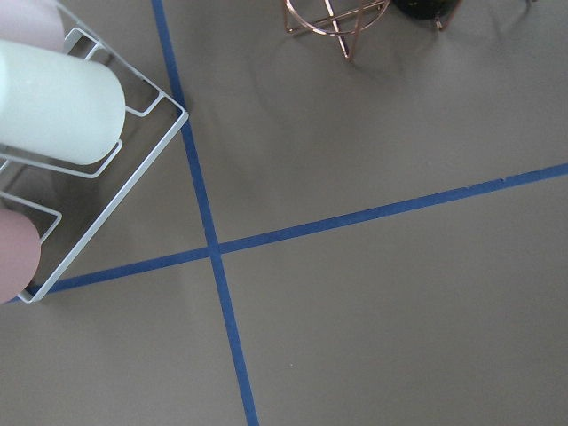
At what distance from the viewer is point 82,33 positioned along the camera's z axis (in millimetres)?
383

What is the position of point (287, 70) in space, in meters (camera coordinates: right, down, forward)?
(0.002, -0.133, 0.378)

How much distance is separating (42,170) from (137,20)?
0.166 metres

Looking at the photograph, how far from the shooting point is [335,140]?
0.374 m

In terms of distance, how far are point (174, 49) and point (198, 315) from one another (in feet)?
0.809

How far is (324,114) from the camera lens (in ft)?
1.230

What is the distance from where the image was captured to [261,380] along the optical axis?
367 mm

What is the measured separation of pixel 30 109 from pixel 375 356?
319mm

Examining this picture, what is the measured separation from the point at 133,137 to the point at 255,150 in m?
0.114

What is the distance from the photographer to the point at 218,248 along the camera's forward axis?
37.4 centimetres

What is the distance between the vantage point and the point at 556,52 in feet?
1.204

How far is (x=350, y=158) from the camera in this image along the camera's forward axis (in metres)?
0.372

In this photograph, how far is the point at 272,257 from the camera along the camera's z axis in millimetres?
371

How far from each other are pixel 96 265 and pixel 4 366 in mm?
126

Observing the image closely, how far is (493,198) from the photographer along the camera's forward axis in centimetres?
36.4

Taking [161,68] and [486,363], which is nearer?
[486,363]

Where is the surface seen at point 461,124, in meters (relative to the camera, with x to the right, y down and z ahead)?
(0.158, -0.081, 0.369)

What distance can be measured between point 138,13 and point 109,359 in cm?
32.2

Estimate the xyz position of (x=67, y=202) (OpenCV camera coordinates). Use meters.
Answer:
(-0.201, -0.012, 0.382)
